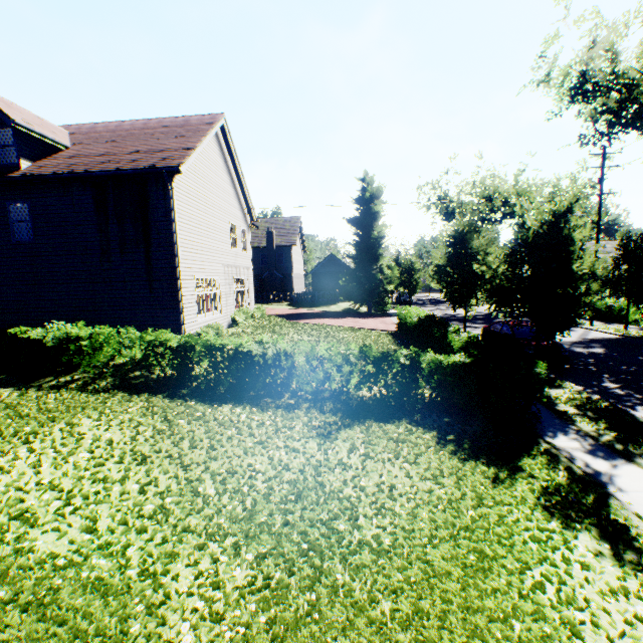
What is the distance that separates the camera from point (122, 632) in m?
3.01

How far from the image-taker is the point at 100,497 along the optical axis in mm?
4578

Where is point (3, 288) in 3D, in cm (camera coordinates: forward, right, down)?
(1375, -1360, -140)

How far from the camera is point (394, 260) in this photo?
142 feet

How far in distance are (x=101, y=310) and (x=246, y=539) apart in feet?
42.4

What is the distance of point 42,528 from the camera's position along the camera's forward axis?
4.07m

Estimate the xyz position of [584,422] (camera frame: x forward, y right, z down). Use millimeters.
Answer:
(8367, 6838, 2628)

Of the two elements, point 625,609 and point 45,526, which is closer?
point 625,609

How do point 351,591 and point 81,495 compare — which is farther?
point 81,495

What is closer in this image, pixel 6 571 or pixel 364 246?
pixel 6 571

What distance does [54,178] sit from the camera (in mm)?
12555

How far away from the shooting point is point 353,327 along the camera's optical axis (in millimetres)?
23812

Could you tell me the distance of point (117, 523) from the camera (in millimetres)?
4250

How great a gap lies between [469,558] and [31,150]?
65.5 feet

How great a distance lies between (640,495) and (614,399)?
5.82 metres

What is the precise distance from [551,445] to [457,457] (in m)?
2.54

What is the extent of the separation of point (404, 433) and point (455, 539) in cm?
292

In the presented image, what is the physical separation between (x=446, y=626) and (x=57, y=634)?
3733mm

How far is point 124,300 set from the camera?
44.0ft

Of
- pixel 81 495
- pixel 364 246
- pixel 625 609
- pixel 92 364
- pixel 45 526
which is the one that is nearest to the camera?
pixel 625 609

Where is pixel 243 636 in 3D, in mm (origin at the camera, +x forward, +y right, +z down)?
(3023, -732, 2962)

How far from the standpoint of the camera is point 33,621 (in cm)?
299

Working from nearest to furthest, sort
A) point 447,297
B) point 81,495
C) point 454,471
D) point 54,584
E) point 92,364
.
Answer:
point 54,584, point 81,495, point 454,471, point 92,364, point 447,297
